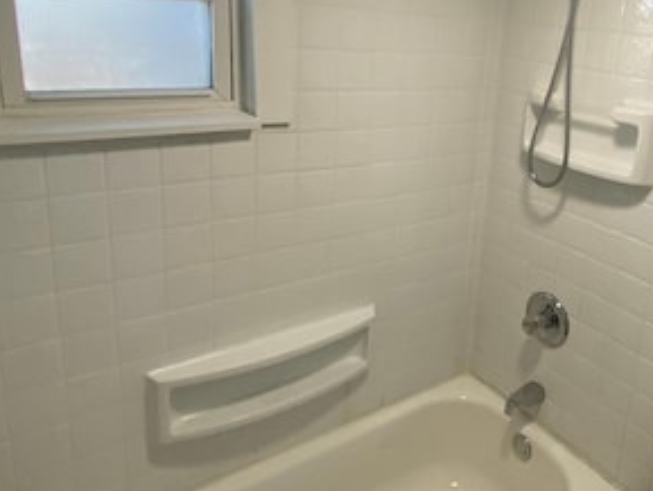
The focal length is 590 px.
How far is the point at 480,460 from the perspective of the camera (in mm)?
2182

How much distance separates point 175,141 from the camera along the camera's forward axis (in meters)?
1.53

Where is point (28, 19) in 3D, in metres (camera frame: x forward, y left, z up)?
(1.41, 0.62, 0.50)

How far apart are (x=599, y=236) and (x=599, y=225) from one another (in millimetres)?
34

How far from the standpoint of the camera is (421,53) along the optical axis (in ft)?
5.66

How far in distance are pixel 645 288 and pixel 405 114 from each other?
0.88m

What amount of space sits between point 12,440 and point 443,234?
1.27 metres

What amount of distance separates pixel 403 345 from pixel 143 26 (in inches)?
51.1

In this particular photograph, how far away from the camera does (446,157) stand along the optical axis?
75.6 inches

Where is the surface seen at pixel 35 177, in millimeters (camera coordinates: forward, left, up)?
(1433, 593, 161)

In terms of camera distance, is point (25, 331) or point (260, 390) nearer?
point (25, 331)

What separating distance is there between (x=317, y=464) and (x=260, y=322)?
53 centimetres

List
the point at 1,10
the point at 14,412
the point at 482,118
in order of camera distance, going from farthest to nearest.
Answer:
the point at 482,118, the point at 14,412, the point at 1,10

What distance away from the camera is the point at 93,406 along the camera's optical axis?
1.70 meters

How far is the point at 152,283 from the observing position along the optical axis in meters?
1.64

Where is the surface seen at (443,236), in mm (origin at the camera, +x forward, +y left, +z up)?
(2042, -427, 36)

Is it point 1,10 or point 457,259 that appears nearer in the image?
point 1,10

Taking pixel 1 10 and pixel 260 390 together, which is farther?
pixel 260 390

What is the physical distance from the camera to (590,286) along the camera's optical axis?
1.66m

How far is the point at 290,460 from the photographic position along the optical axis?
2003 millimetres

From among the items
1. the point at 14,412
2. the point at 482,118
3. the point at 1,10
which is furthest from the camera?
the point at 482,118

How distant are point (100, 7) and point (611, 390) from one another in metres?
1.70

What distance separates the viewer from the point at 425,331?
2163mm
